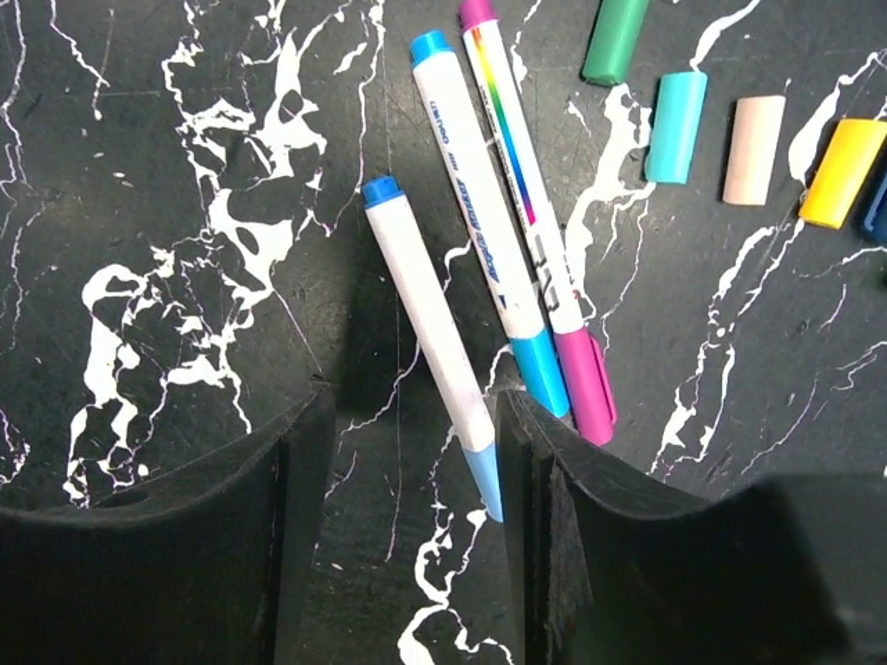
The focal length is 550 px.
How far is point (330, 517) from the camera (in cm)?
20.2
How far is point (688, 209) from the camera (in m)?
0.171
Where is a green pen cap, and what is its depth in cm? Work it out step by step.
Location: (607, 68)
Edge pixels: (593, 33), (635, 46)
Size in the image = √((635 - 593)² + (46 - 33)²) = 44 px
True size ≈ 1.2 cm
Distance from the camera = focal length × true size / size in the image = 550 × 1.2 / 44 = 15.0 cm
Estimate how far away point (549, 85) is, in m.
0.161
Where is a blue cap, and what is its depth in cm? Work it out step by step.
Location: (682, 90)
Edge pixels: (654, 122), (697, 131)
Size in the image = √((697 - 654)² + (131 - 122)²) = 44 px
True size ≈ 1.2 cm
Distance from the camera = focal length × true size / size in the image = 550 × 1.2 / 44 = 15.0 cm
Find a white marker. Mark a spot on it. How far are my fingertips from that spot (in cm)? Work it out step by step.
Where the fingertips would meet: pixel (414, 399), depth ≈ 14.9 cm
White marker: pixel (390, 214), depth ≈ 16.1 cm
Ahead = object depth - fingertip depth = 16.1 - 14.9 = 1.2 cm
Right of the fingertips ≈ -0.8 cm
Down from the fingertips ≈ -5.3 cm
Straight-line distance = √(ahead² + right² + down²) = √(1.2² + (-0.8)² + (-5.3)²) = 5.5 cm
